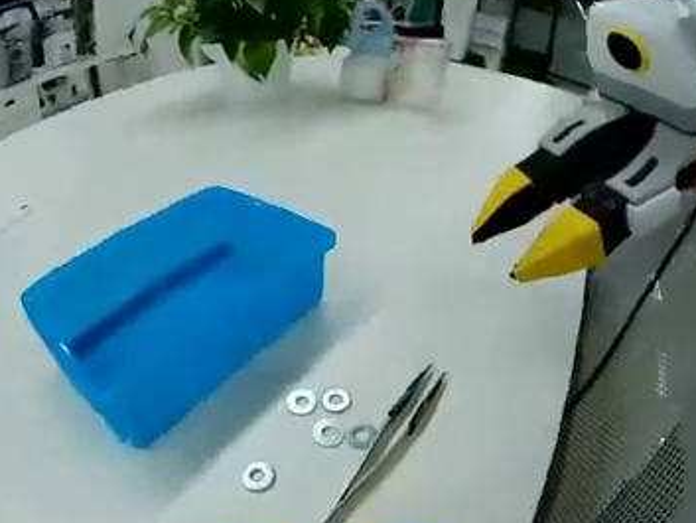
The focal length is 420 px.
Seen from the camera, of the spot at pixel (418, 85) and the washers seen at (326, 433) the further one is the spot at pixel (418, 85).
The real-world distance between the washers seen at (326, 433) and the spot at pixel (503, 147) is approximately 0.546 m.
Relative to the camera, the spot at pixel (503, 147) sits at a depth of 0.599 m.
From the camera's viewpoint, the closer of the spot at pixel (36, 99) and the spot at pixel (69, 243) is the spot at pixel (69, 243).
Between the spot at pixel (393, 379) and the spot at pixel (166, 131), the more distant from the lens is the spot at pixel (166, 131).
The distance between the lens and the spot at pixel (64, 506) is 0.142 m.
